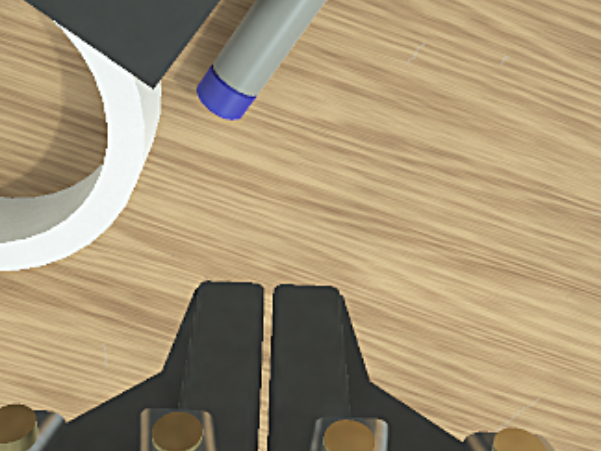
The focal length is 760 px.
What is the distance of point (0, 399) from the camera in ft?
0.892

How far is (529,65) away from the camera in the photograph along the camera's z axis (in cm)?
20.1

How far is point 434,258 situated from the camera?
23.6 cm

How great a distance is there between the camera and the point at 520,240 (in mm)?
231

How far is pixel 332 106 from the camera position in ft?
0.682

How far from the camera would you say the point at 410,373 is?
0.857 feet

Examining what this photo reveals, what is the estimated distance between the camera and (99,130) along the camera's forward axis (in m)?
0.213

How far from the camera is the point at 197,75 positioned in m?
0.203
